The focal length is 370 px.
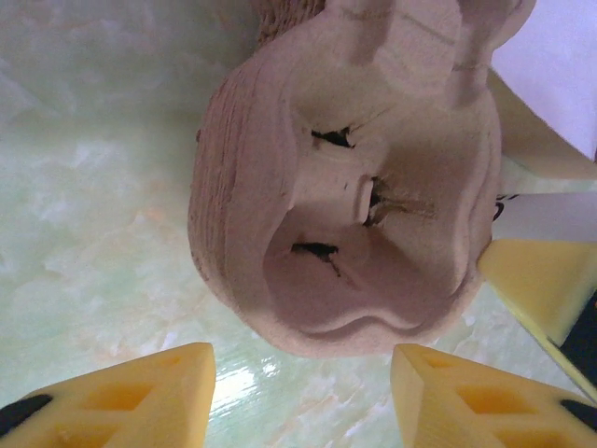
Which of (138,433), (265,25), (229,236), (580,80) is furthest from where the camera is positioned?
(580,80)

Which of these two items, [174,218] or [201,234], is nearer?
[201,234]

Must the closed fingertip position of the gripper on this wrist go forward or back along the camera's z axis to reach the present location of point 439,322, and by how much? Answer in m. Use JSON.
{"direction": "forward", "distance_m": 0.038}

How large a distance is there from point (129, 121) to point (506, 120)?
22.1 cm

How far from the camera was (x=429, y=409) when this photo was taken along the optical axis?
6.9 cm

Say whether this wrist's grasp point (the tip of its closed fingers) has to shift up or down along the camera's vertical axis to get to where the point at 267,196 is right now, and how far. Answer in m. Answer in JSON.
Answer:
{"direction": "up", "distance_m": 0.037}

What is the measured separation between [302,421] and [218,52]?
218 millimetres

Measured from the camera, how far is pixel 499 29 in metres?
0.13

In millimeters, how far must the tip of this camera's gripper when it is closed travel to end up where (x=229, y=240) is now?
32

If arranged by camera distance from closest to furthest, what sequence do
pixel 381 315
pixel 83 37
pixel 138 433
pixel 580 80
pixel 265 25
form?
1. pixel 138 433
2. pixel 381 315
3. pixel 83 37
4. pixel 265 25
5. pixel 580 80

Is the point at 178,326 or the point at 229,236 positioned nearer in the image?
the point at 229,236

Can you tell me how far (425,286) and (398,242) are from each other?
0.069ft

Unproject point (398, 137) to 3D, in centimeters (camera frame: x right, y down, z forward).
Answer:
(4.0, -3.4, 14.5)

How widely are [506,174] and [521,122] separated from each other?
0.09 m

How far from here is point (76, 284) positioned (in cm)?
15.9

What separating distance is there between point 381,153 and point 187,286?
113mm

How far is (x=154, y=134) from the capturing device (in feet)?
0.55

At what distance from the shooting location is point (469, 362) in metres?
0.08

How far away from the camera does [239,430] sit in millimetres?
208

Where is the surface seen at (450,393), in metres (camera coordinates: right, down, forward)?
(0.028, 0.031, 0.066)

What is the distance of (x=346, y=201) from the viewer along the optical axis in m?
0.15

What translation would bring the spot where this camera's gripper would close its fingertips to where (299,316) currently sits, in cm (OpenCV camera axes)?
(-0.1, -0.2, 1.6)

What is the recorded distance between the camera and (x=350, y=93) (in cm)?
12.2

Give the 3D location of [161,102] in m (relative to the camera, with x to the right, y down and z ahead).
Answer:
(-0.063, -0.056, 0.167)

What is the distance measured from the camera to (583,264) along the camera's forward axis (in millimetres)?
112

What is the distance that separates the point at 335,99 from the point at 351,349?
8.3cm

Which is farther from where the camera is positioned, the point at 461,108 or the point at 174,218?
the point at 174,218
